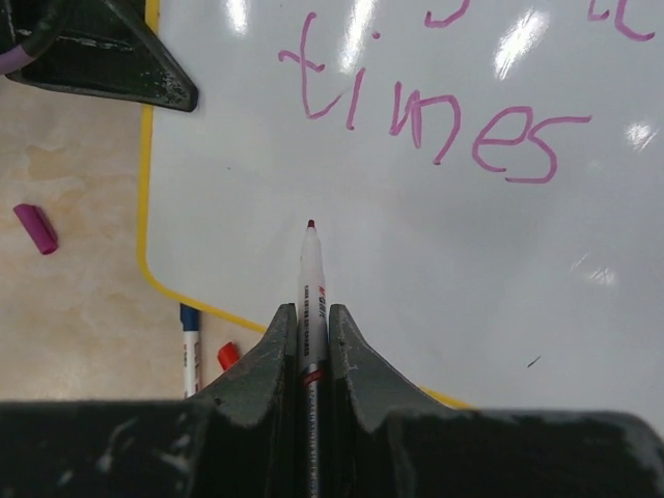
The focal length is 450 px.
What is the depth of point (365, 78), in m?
0.20
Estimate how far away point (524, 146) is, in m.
0.20
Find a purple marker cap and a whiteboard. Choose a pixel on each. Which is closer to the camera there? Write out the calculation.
Purple marker cap: pixel (31, 217), depth ≈ 32.5 cm
Whiteboard: pixel (515, 145), depth ≈ 19.9 cm
Depths: 19.9 < 32.5
Closer: whiteboard
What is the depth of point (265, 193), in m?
0.24
